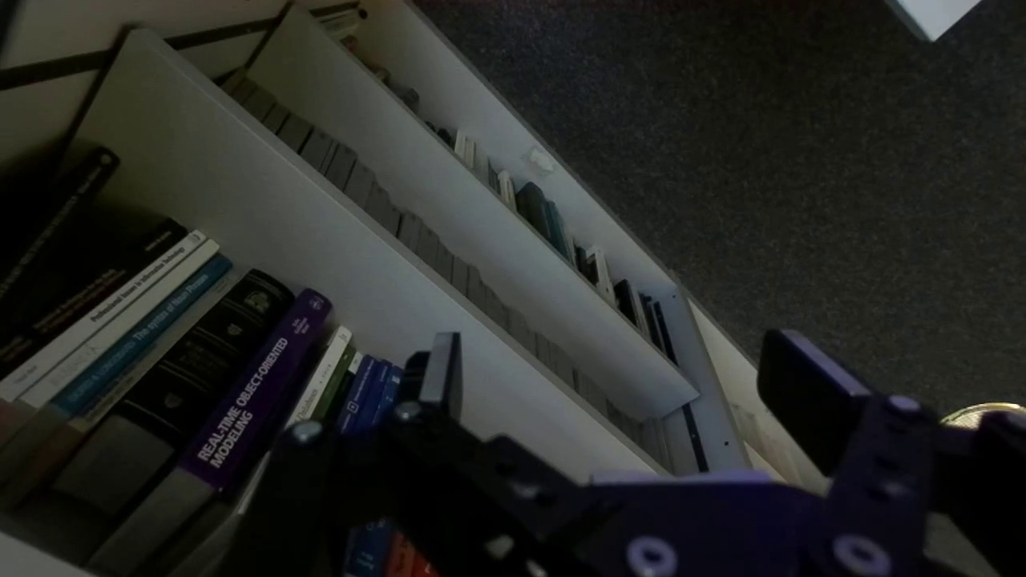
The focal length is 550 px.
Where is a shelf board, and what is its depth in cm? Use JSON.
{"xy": [308, 70], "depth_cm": 81.6}
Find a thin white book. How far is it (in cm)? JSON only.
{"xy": [48, 387], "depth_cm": 39.1}
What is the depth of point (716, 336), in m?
1.50
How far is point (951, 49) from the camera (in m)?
1.15
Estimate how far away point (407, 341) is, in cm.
63.3
